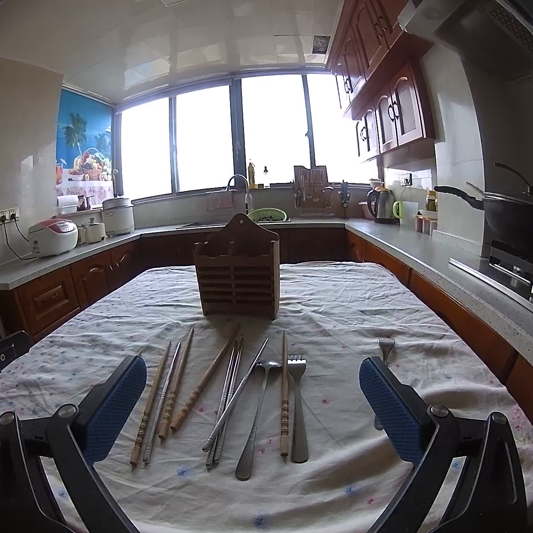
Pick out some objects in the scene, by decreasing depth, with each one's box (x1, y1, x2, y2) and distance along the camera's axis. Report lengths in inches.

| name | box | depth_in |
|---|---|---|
| green plastic basket | [248, 208, 288, 223] | 74.0 |
| white rice cooker | [102, 197, 134, 236] | 67.9 |
| electric kettle | [366, 188, 399, 224] | 57.9 |
| white rice cooker | [28, 218, 78, 257] | 42.7 |
| wooden utensil holder | [193, 214, 279, 319] | 17.4 |
| silver spoon | [373, 337, 395, 430] | 12.5 |
| wooden chopstick | [170, 324, 240, 432] | 11.8 |
| silver fork | [287, 354, 308, 463] | 11.7 |
| wooden chopstick | [158, 326, 194, 440] | 8.3 |
| wooden chopstick | [280, 330, 289, 457] | 7.5 |
| silver spoon | [235, 359, 282, 481] | 7.0 |

